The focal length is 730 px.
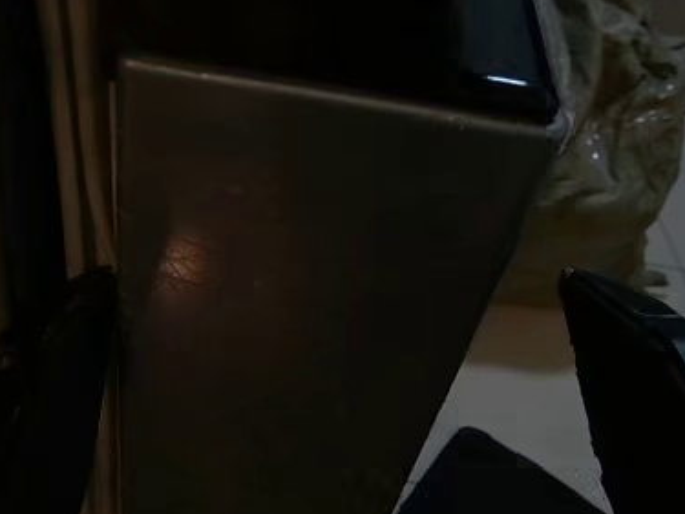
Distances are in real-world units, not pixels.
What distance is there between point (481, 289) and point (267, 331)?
0.028 m

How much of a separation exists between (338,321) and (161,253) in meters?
0.024

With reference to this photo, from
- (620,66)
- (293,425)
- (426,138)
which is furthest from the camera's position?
(620,66)

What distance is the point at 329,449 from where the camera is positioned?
11.1cm

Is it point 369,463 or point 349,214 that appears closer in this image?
point 349,214

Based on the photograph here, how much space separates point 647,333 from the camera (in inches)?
3.38

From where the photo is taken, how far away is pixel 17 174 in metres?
0.090

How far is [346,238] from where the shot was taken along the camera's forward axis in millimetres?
84

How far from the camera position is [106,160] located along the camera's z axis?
0.292ft

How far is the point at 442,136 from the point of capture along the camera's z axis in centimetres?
7.4

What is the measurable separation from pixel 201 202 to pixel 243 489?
0.058 metres

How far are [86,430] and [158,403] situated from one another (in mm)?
14

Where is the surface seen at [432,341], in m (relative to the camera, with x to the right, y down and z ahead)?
(0.011, 0.011, 0.096)

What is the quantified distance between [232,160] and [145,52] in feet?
0.048

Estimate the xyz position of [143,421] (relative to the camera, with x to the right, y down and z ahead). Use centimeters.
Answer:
(-3.0, 2.5, 10.8)

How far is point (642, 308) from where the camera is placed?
91mm

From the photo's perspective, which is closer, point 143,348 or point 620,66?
point 143,348

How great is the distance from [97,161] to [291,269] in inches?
1.11

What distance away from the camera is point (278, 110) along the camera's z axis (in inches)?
2.83

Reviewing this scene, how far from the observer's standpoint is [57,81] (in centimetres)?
8.3

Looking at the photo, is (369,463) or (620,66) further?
(620,66)

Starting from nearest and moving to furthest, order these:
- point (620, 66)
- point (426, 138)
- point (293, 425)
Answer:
1. point (426, 138)
2. point (293, 425)
3. point (620, 66)

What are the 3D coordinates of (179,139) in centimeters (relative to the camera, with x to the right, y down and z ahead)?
(-1.7, -1.2, 7.4)
